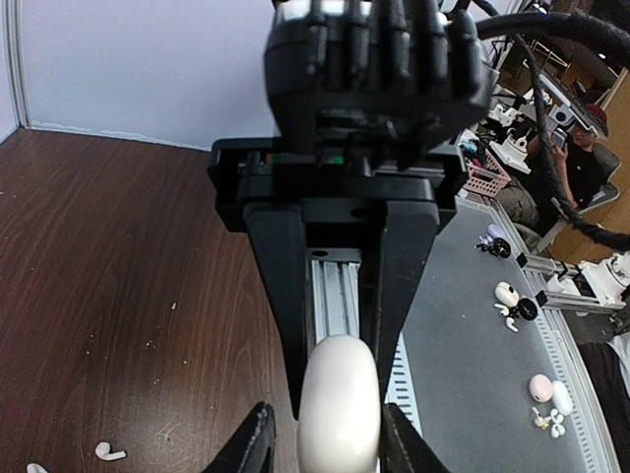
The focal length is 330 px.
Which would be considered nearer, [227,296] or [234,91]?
[227,296]

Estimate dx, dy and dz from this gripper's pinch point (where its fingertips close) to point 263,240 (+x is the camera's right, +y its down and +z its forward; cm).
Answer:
(-2.1, -5.5, 1.5)

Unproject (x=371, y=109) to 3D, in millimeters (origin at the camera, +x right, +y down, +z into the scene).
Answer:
(8, -23, 51)

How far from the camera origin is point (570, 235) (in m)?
2.08

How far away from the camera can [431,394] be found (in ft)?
1.31

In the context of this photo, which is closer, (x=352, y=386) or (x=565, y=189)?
(x=352, y=386)

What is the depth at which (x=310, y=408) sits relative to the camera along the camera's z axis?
0.08 metres

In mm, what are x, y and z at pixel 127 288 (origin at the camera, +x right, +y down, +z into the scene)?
(-253, 53, 374)

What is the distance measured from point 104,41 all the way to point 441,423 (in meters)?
0.88

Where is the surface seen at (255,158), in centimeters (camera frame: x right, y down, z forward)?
(-2.5, -3.2, 11.6)

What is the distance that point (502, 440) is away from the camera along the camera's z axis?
0.37m

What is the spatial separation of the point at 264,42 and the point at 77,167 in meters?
0.42

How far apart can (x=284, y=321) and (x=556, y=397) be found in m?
0.56

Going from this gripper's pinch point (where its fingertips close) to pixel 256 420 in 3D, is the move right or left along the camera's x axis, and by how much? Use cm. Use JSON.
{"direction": "left", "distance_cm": 1.9}

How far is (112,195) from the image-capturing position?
46.9 cm

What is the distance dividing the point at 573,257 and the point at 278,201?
280.8cm

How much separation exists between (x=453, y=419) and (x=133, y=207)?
567 millimetres

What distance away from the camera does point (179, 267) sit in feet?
1.39

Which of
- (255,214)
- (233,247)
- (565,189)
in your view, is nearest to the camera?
(255,214)

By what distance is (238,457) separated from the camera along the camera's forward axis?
0.205ft

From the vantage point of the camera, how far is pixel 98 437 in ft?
0.81

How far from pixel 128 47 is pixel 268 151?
642 mm

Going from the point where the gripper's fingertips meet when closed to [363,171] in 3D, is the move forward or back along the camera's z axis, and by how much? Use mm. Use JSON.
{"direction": "forward", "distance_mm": 20}

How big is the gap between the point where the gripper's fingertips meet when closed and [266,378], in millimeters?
290

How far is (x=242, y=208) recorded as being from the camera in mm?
115

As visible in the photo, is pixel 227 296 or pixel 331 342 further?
pixel 227 296

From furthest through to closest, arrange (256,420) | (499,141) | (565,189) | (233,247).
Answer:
(565,189)
(499,141)
(233,247)
(256,420)
